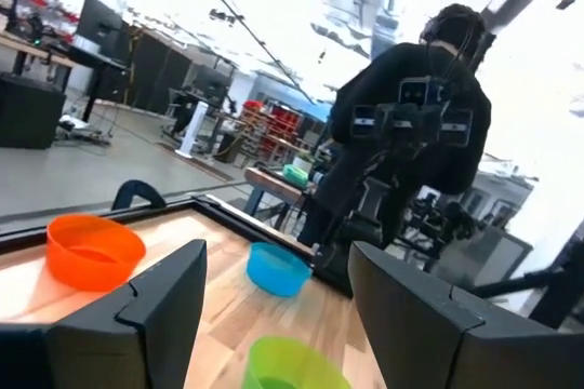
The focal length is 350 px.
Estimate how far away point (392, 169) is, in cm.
71.8
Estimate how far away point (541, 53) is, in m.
3.797
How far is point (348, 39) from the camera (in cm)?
491.3
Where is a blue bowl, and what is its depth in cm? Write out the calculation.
Pixel: (279, 273)
Edge pixels: (249, 257), (302, 283)
Size in the image = √((302 − 249)² + (283 − 257)²) = 59 px
True size ≈ 10.6 cm
Distance = focal length × true size ÷ size in the image = 350 × 10.6 ÷ 59 = 62.9 cm
